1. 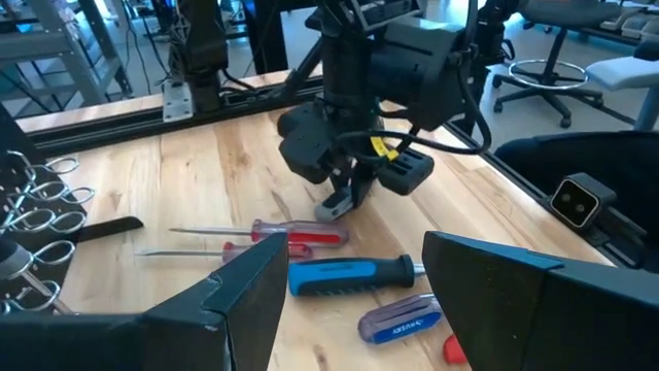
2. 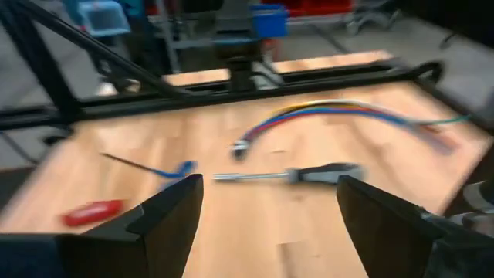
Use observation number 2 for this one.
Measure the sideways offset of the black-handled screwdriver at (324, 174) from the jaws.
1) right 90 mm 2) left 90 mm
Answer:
1)
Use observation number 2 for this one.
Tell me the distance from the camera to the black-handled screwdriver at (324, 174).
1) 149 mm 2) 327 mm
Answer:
2)
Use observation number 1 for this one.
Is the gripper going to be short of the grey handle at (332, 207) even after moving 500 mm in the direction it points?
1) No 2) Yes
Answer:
1)
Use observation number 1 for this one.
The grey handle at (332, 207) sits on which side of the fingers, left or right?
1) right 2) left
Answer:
2)
